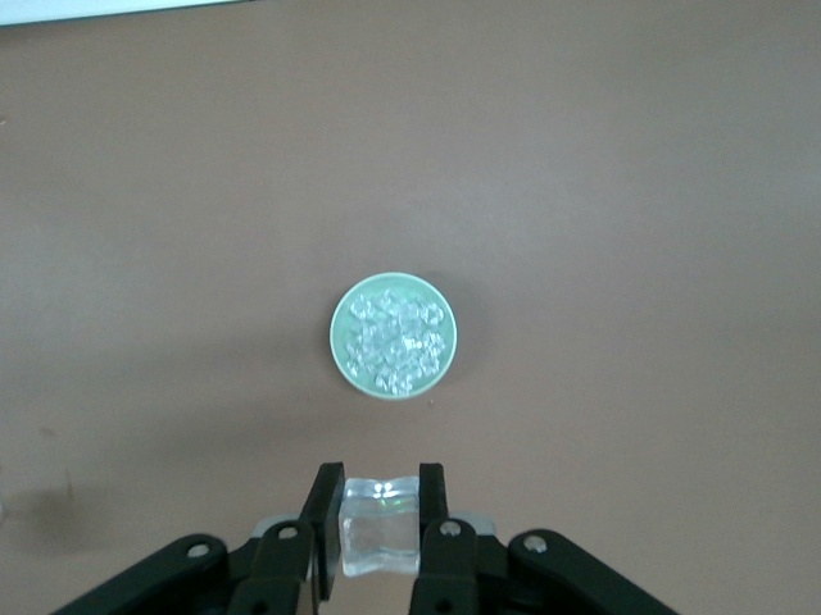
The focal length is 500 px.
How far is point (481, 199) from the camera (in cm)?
57.0
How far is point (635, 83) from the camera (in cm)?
56.5
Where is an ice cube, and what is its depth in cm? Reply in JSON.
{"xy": [380, 525], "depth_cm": 15.5}
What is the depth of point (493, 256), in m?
0.576
